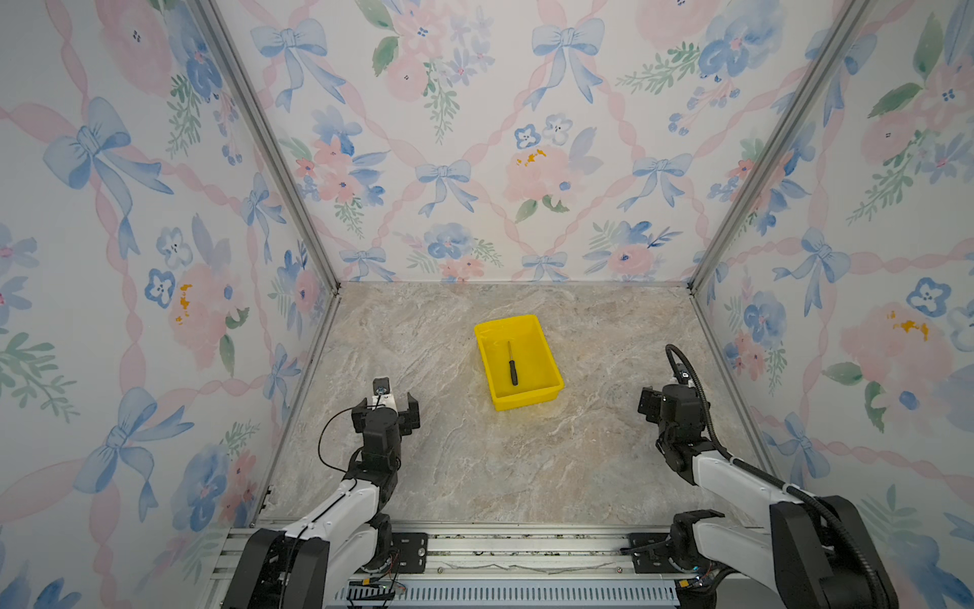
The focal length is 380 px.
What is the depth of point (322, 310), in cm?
122.1
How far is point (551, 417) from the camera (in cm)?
94.4
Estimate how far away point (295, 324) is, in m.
1.056
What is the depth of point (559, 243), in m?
1.145
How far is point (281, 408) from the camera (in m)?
0.984
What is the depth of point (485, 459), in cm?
87.8
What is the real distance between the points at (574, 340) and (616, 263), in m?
0.305
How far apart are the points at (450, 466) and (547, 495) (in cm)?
22.6
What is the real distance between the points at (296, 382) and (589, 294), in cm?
90.6
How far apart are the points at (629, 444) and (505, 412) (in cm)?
30.3
